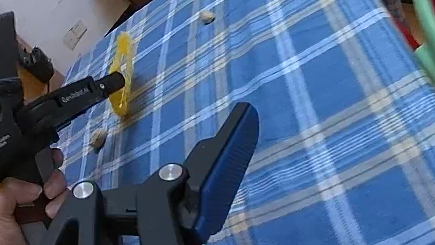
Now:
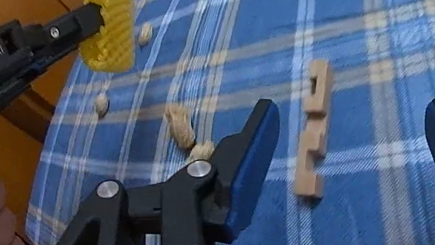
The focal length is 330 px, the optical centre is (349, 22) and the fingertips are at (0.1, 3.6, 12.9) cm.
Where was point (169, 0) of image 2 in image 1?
[80, 165]
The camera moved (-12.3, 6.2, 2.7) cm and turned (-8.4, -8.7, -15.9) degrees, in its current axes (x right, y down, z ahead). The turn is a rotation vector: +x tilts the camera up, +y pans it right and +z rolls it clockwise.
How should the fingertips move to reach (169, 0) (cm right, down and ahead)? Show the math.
In image 1: (80, 165)
Lens distortion: too large to triangulate
Depth ≈ 30.6 cm
Right of the camera ≈ -18.7 cm
Down from the camera ≈ -2.2 cm
From the fingertips = (right, down, depth) - fingertips = (-18.7, -2.2, 30.6) - (0.1, 3.6, 12.9) = (-18.8, -5.8, 17.7) cm
Between the fingers? no
